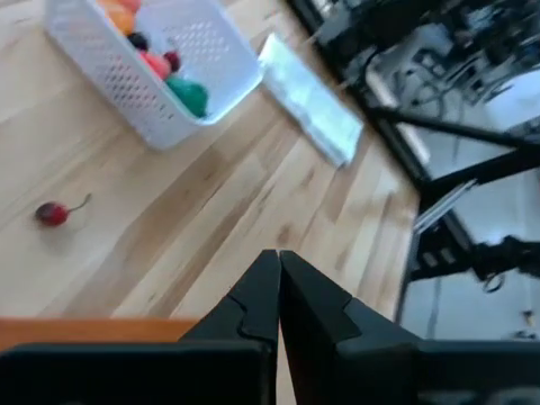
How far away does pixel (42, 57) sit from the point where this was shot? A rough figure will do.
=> 33cm
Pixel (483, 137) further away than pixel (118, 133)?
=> Yes
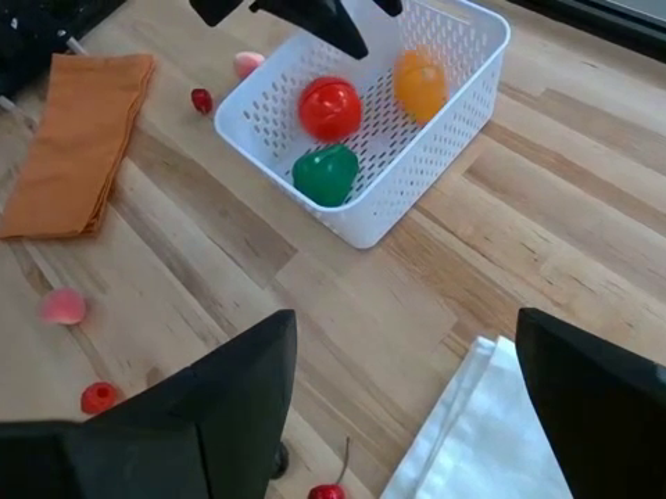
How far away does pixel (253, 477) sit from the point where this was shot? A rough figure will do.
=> 8cm
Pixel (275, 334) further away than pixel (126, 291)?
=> No
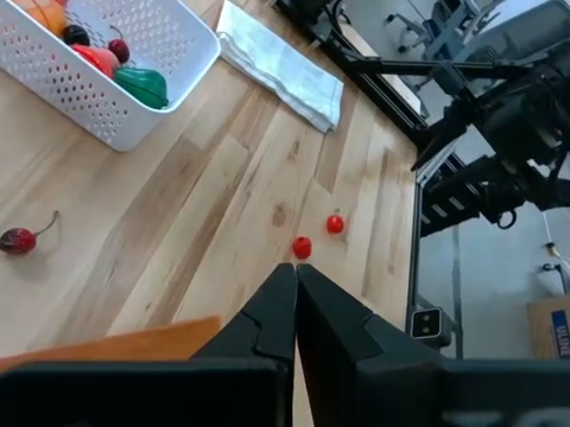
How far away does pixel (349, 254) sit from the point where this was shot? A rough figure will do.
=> 54cm
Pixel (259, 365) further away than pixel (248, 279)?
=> No
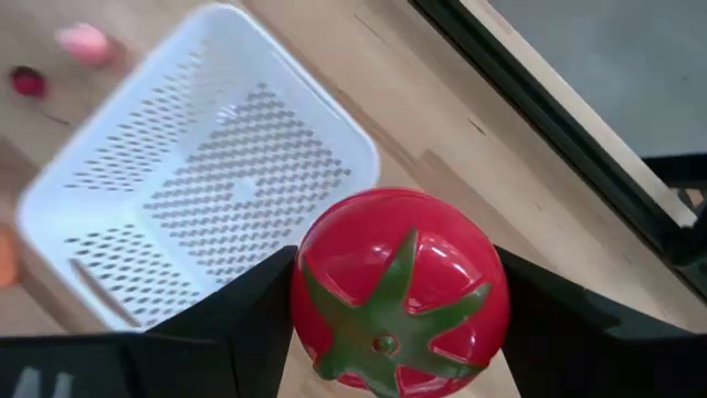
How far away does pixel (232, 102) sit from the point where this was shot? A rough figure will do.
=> 29cm
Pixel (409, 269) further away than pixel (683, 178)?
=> No
